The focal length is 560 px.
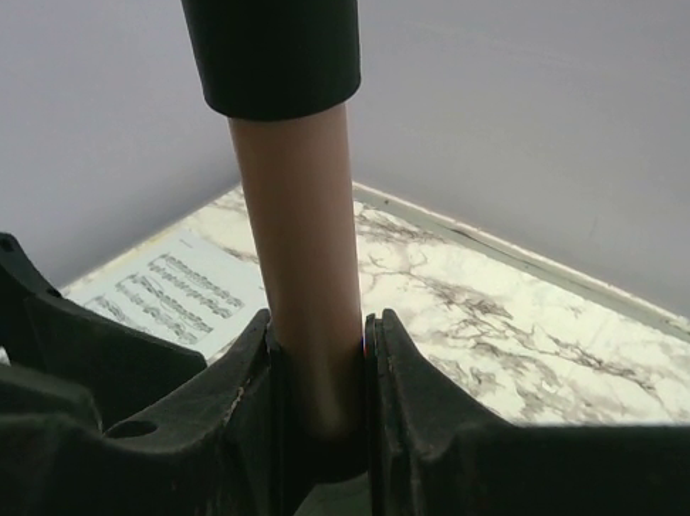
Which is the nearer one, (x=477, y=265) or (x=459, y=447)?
(x=459, y=447)

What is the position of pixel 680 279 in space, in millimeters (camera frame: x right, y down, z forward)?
(335, 22, 544)

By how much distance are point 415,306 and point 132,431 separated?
53.3 cm

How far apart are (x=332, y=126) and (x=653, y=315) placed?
58.1cm

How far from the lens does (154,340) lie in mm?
214

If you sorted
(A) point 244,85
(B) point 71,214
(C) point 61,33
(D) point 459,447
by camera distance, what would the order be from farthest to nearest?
(B) point 71,214
(C) point 61,33
(A) point 244,85
(D) point 459,447

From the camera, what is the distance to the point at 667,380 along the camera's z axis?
49.7cm

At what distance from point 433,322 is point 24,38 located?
51.9 centimetres

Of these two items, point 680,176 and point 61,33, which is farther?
point 61,33

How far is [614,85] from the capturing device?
0.485m

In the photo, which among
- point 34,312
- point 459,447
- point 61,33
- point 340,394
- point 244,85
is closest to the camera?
point 459,447

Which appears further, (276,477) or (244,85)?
(276,477)

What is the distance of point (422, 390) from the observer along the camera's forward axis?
9.0 cm

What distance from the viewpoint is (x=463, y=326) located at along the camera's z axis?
1.867ft

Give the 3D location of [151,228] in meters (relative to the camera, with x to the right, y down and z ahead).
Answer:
(-0.271, -0.041, 0.782)

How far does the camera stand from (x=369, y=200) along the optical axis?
0.761 meters

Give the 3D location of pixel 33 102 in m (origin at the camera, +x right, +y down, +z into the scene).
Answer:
(-0.341, -0.170, 0.609)

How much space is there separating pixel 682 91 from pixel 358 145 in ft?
1.353

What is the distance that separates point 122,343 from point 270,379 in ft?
0.408

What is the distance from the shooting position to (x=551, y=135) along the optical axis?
0.556 m

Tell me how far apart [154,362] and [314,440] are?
0.363ft

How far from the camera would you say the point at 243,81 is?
0.247 feet

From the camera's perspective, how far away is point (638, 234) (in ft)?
1.805
